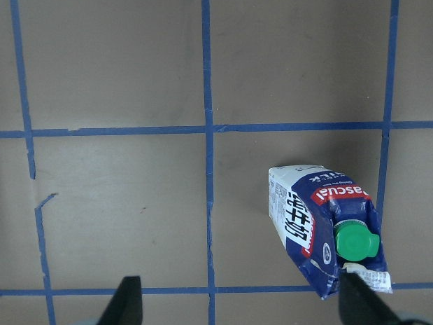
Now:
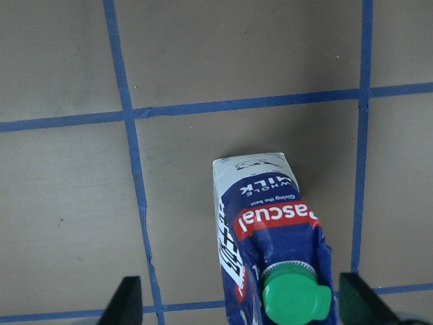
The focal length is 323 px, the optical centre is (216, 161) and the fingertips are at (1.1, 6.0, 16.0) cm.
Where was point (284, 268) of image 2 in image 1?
[349, 223]
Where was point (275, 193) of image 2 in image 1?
[338, 180]
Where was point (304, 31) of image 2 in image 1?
[345, 78]
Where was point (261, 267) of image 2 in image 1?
[334, 222]
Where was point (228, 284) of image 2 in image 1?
[294, 249]
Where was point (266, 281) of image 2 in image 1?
[338, 230]
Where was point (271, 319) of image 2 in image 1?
[341, 255]
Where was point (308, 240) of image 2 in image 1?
[363, 207]
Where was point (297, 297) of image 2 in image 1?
[358, 240]
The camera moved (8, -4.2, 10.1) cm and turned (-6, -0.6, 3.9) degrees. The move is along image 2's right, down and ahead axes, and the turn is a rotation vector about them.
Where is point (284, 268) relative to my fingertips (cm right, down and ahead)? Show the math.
In image 1: (349, 223)
Lens distortion: small
Without the rotation = (349, 223) rotated by (6, 0.6, -3.9) degrees = (354, 180)
Parallax in y = 180 - 268 = -88 px
Pixels from centre = 180 - 161 = 19 px
Depth = (focal length * move down - pixels from centre * move ahead) / parallax = (323 * (-4.2) - 19 * 10.1) / (-88) = (-1356.6 - 191.9) / (-88) = -1548.5 / (-88) = 17.6 cm
Right of the camera = (x - centre x) * depth / focal length = (284 - 216) * 17.6 / 323 = 3.7 cm
Down from the camera = (y - centre y) * depth / focal length = (268 - 161) * 17.6 / 323 = 5.8 cm
Offset = (right, down, depth) - fingertips = (3.7, 5.8, 17.6) - (1.1, 6.0, 16.0) = (2.6, -0.2, 1.6) cm
Between the fingers? no
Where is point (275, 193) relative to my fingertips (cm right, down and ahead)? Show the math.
In image 1: (338, 180)
Lens distortion: small
Without the rotation = (338, 180) rotated by (6, 0.6, -3.9) degrees = (342, 138)
Parallax in x = 342 - 275 = 67 px
Pixels from centre = 342 - 216 = 126 px
Depth = (focal length * move right - pixels from centre * move ahead) / parallax = (323 * 8 - 126 * 10.1) / 67 = (2584 - 1272.6) / 67 = 1311.4 / 67 = 19.6 cm
Right of the camera = (x - centre x) * depth / focal length = (275 - 216) * 19.6 / 323 = 3.6 cm
Down from the camera = (y - centre y) * depth / focal length = (193 - 161) * 19.6 / 323 = 1.9 cm
Offset = (right, down, depth) - fingertips = (3.6, 1.9, 19.6) - (1.1, 6.0, 16.0) = (2.5, -4.1, 3.6) cm
Between the fingers? no
